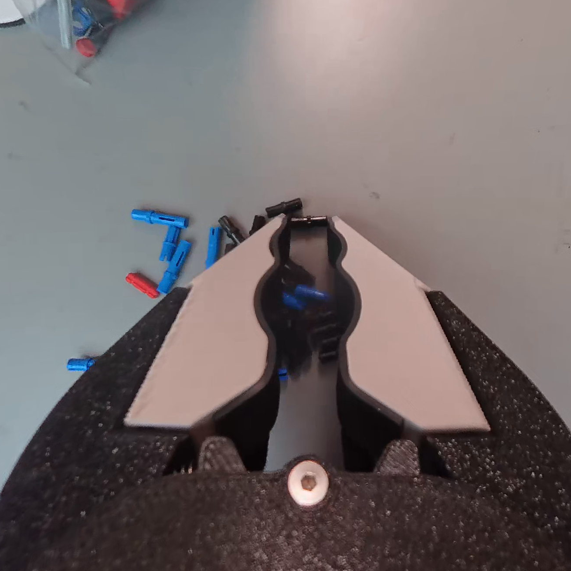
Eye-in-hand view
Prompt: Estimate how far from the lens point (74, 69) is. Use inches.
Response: The camera sees point (74, 69) at a depth of 6.7 inches.

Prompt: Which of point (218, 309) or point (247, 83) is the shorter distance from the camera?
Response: Comparing point (218, 309) and point (247, 83), the smaller distance from the camera belongs to point (218, 309).

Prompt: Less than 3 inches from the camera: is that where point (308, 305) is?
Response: No

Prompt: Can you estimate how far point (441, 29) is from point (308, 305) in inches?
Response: The direct distance between point (308, 305) and point (441, 29) works out to 5.7 inches.

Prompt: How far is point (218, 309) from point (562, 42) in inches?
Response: The 3D distance between point (218, 309) and point (562, 42) comes to 7.8 inches.

